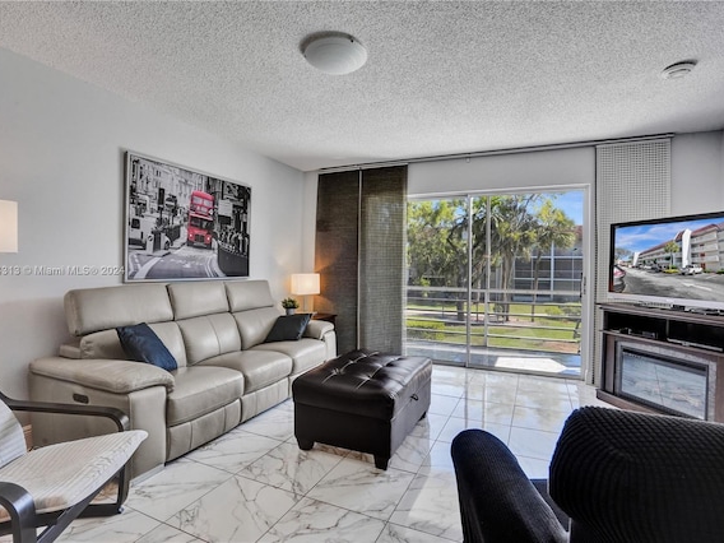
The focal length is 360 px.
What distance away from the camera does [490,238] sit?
4330 mm

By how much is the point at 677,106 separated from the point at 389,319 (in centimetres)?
338

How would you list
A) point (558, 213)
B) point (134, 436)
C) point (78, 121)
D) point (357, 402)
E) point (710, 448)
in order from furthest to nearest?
point (558, 213), point (78, 121), point (357, 402), point (134, 436), point (710, 448)

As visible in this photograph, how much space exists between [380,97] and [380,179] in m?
1.89

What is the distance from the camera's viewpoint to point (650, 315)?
289cm

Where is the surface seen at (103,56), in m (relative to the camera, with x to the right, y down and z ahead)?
(-1.60, -1.34, 2.31)

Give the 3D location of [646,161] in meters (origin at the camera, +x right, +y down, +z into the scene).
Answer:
(2.79, -1.08, 3.50)

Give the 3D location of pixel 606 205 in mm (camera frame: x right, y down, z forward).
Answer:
(2490, -667, 3660)

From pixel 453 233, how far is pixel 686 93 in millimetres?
2425

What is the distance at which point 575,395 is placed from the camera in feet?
11.2

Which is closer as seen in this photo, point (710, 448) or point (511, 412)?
point (710, 448)

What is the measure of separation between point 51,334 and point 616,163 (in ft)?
16.5

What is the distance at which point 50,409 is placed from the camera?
67.4 inches

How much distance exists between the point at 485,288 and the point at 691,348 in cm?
201

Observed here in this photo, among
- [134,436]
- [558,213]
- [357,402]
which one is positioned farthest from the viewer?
[558,213]

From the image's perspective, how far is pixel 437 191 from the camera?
14.6 feet

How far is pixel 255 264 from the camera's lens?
14.2ft

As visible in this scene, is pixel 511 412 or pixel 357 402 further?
pixel 511 412

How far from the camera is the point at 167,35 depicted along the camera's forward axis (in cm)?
207

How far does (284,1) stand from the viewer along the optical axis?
5.86ft

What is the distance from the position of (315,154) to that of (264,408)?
2.85 m

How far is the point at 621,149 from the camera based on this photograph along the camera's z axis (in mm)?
3586

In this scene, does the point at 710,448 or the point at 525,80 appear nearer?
the point at 710,448
